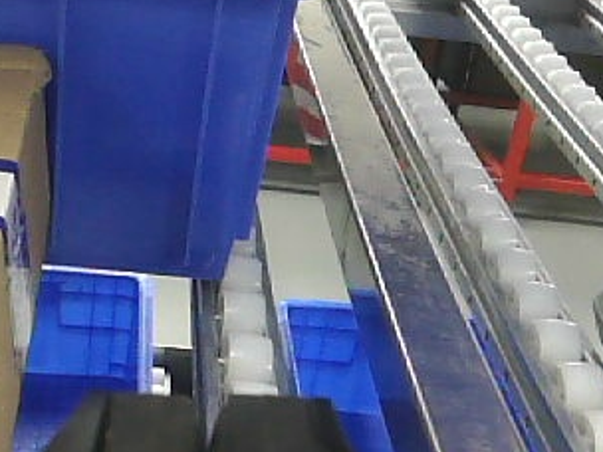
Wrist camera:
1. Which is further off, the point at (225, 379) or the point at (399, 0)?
It would be the point at (399, 0).
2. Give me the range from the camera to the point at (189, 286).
Around 53.5 centimeters.
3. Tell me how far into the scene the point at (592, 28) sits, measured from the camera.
About 115.3 centimeters.
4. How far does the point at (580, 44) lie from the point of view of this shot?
It's about 120.5 centimeters away.
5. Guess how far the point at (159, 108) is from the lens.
Roughly 44.4 centimeters from the viewpoint.
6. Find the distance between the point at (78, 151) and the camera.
About 45.0 centimeters from the camera.
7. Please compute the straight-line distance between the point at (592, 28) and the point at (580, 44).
~5.3 centimeters
